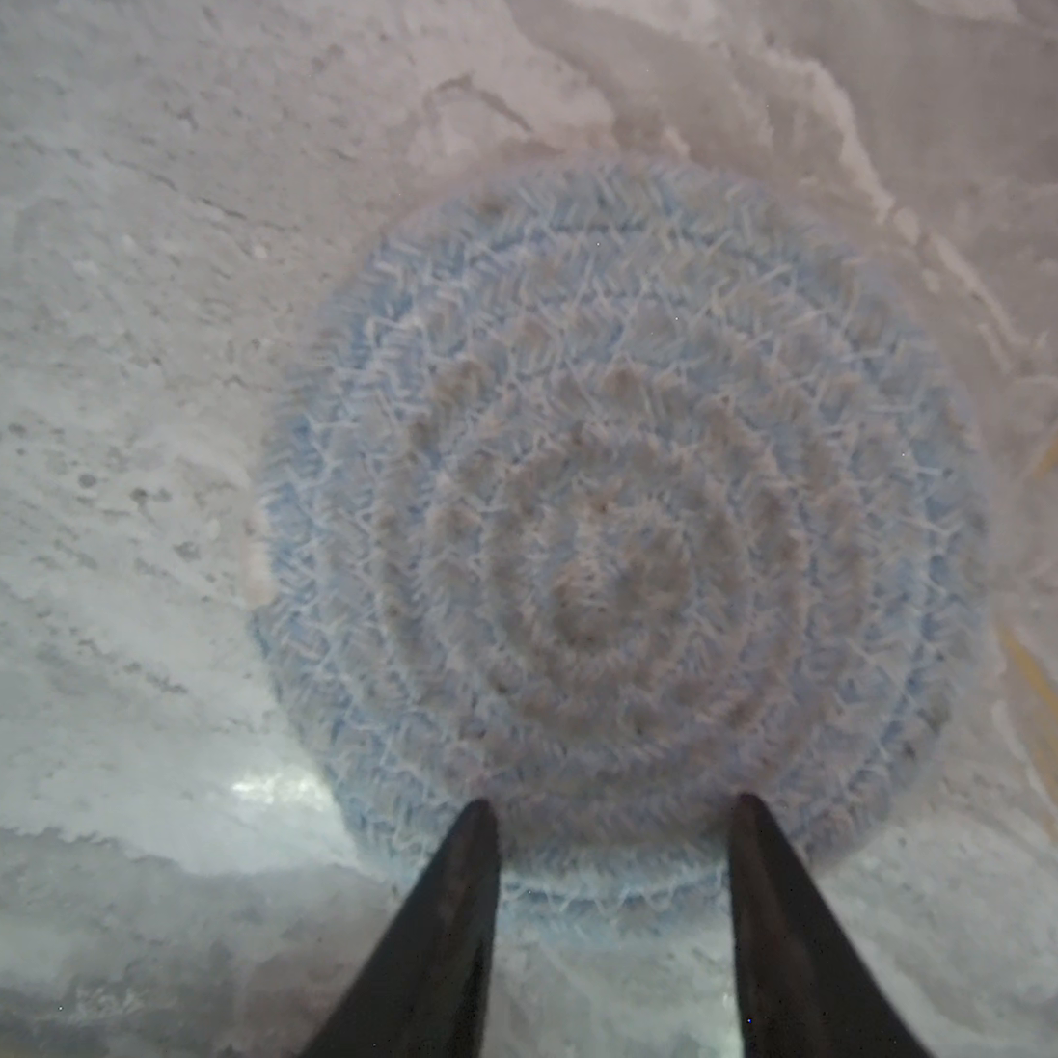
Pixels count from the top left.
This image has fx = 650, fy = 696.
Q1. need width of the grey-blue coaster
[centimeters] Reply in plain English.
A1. The estimated width of the grey-blue coaster is 10.5cm.

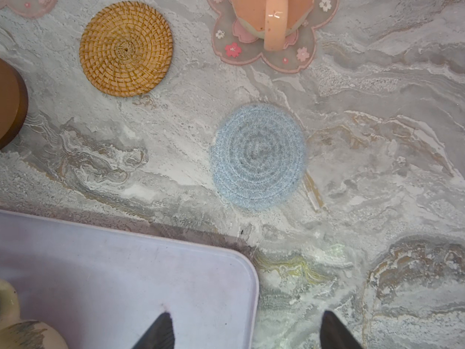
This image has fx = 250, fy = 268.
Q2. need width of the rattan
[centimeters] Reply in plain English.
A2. The estimated width of the rattan is 10.8cm.

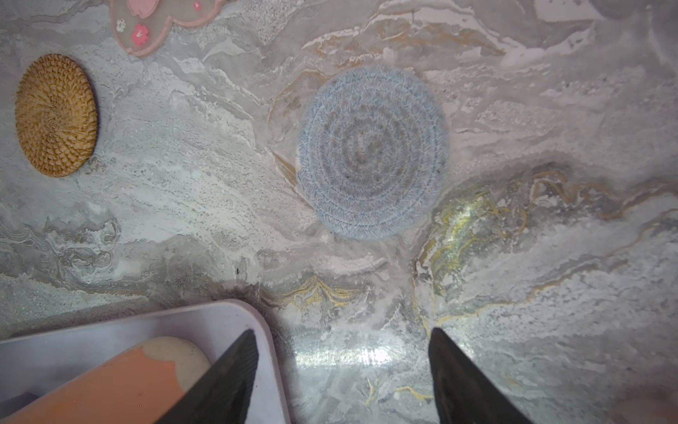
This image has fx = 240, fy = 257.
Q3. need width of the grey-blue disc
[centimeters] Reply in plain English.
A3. The estimated width of the grey-blue disc is 10.3cm.

